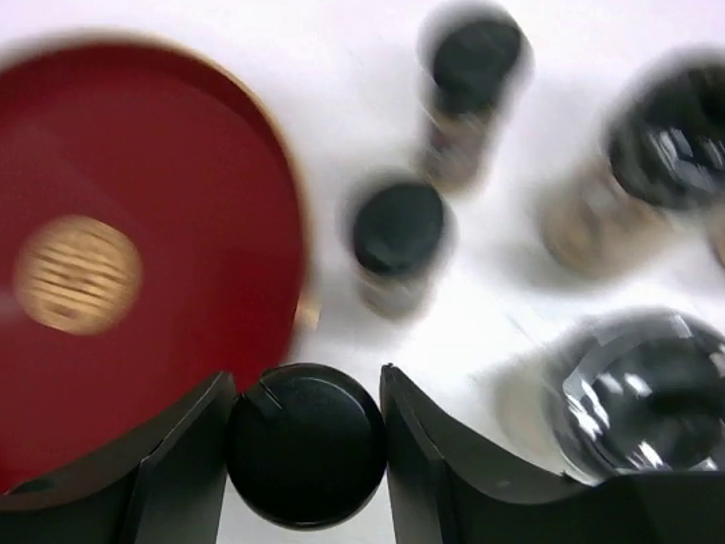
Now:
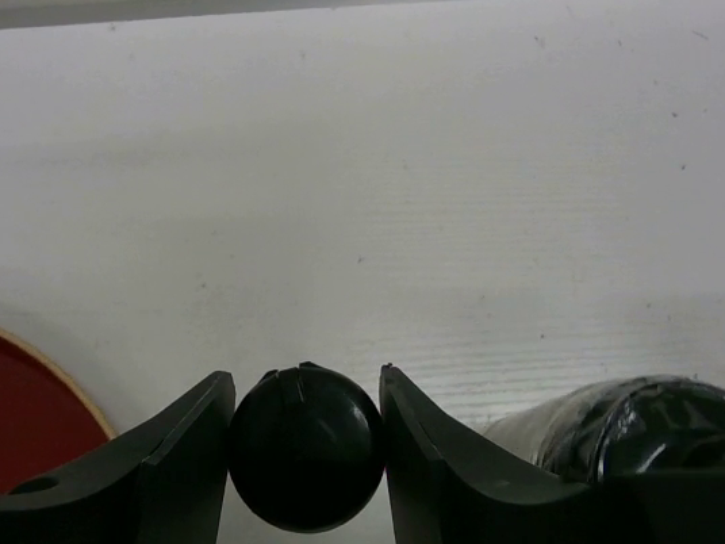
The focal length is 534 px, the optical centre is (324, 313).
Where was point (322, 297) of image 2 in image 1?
hidden
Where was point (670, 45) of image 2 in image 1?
out of view
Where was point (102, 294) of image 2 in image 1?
[280, 61]
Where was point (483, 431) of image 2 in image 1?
[564, 187]
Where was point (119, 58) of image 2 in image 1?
out of view
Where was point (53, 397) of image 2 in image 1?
[240, 127]
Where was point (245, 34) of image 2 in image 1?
out of view
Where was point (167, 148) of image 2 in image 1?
out of view
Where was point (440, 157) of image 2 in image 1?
out of view
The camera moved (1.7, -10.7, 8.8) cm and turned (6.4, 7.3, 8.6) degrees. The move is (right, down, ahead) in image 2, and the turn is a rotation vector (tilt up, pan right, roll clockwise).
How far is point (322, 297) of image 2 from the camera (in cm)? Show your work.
Match in image 1: hidden, so can't triangulate
Depth: about 26.0 cm
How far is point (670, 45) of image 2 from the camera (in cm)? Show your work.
Match in image 1: out of view, so can't triangulate
Depth: about 29.5 cm
